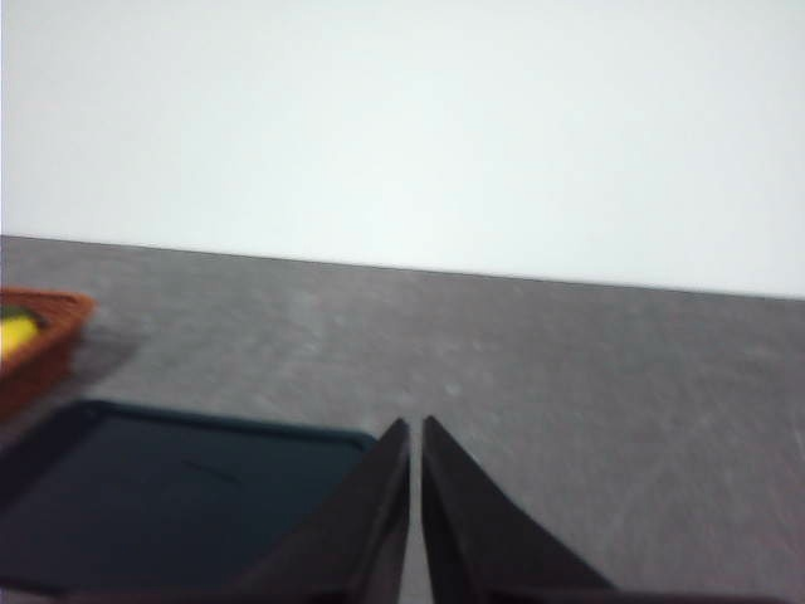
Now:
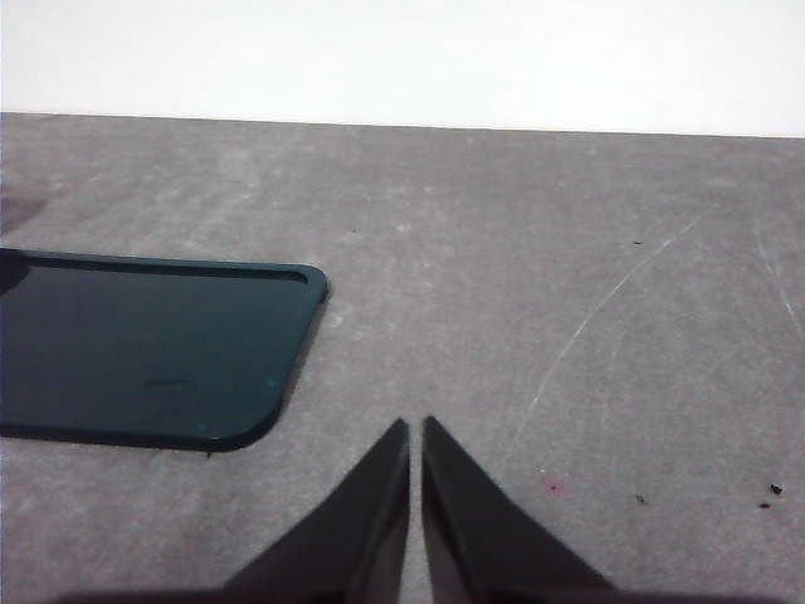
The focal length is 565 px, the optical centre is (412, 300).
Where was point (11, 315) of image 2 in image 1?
[106, 470]
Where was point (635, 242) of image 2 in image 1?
[673, 419]
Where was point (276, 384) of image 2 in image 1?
hidden
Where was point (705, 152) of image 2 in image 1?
[745, 315]
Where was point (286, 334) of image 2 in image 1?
hidden
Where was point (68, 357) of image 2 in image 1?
[153, 521]
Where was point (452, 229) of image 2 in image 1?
[497, 394]
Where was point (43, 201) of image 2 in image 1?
[134, 346]
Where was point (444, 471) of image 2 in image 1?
on the gripper
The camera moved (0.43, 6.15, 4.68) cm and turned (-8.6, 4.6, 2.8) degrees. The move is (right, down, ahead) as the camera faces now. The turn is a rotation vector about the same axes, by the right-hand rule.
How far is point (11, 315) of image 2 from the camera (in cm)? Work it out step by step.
Match in image 1: (106, 470)
Lens distortion: small
Without the rotation = (106, 470) rotated by (8.6, -4.6, -2.8) degrees = (64, 402)
Disparity in y = 402 - 315 = 87 px
Pixels from centre = 402 - 300 = 102 px
Depth = (focal length * move down - pixels from centre * move ahead) / disparity = (565 * 6.15 - 102 * 4.68) / 87 = (3474.75 - 477.36) / 87 = 2997.39 / 87 = 34.5 cm
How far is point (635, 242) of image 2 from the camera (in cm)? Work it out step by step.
Match in image 1: (673, 419)
Lens distortion: small
Without the rotation = (673, 419) rotated by (8.6, -4.6, -2.8) degrees = (619, 319)
Disparity in y = 319 - 242 = 77 px
Pixels from centre = 319 - 300 = 19 px
Depth = (focal length * move down - pixels from centre * move ahead) / disparity = (565 * 6.15 - 19 * 4.68) / 77 = (3474.75 - 88.92) / 77 = 3385.83 / 77 = 44.0 cm
